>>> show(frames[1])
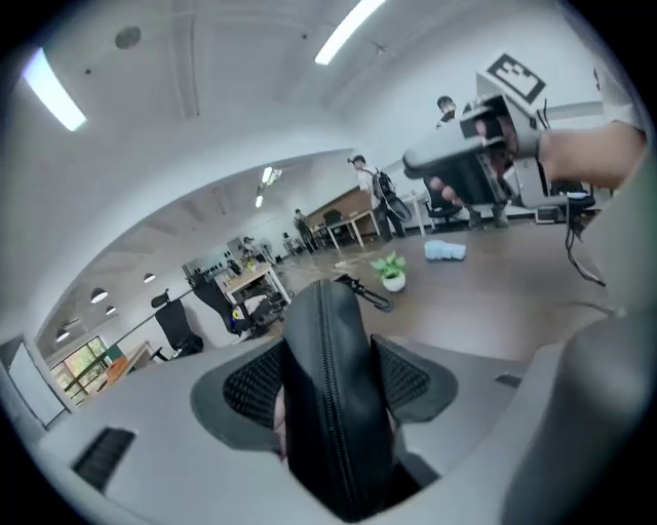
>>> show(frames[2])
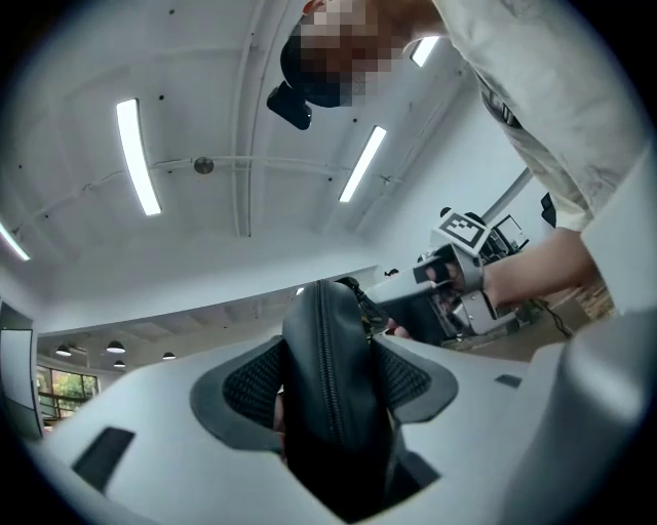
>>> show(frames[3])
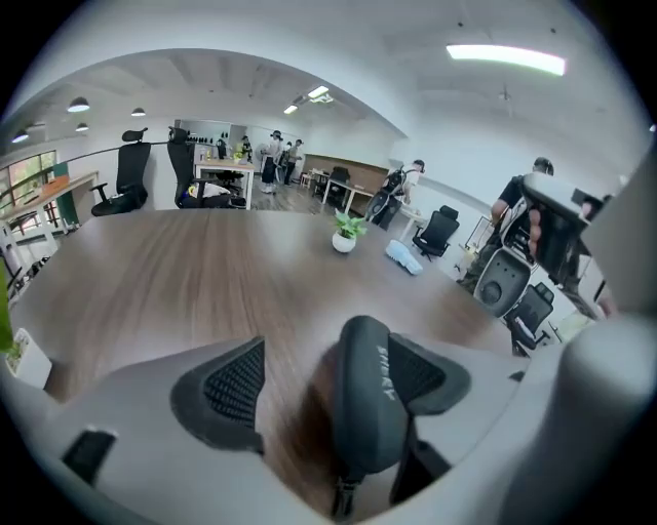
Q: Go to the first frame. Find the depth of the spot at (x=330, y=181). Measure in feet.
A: 13.7
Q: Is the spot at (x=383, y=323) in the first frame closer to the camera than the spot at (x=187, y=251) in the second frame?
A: Yes.
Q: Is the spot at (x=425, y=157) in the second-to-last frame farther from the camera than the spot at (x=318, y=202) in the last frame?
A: No.
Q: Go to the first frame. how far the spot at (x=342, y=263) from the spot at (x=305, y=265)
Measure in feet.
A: 5.4
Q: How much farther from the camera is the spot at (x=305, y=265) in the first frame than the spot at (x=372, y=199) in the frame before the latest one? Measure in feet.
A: 4.8
